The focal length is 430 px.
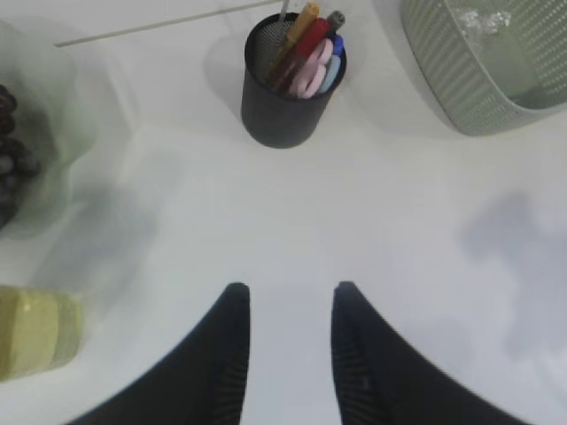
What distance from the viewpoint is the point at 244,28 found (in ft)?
1.525

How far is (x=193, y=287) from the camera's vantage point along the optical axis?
387mm

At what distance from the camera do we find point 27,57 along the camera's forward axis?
1.259 feet

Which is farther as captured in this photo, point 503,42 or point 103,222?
point 503,42

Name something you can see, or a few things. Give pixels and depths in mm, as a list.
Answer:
- scissors [311, 73]: 343 mm
- pen holder [283, 106]: 344 mm

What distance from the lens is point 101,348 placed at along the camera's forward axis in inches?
14.36

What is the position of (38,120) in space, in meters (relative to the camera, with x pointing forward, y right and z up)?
(0.400, -0.223, 0.070)

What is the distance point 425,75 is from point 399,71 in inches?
1.20

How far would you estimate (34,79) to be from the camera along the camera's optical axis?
0.390 meters

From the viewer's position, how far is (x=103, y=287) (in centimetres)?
37.7

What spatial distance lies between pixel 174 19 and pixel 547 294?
0.468 meters

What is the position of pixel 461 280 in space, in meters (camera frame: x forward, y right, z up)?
(0.425, 0.172, -0.080)

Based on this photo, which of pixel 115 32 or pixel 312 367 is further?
pixel 115 32

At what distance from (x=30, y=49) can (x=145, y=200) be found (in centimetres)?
16.2

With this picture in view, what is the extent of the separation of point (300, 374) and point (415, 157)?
0.794ft

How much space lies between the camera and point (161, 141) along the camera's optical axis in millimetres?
419

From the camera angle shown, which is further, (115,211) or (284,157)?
(284,157)

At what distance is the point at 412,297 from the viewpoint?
1.357 ft
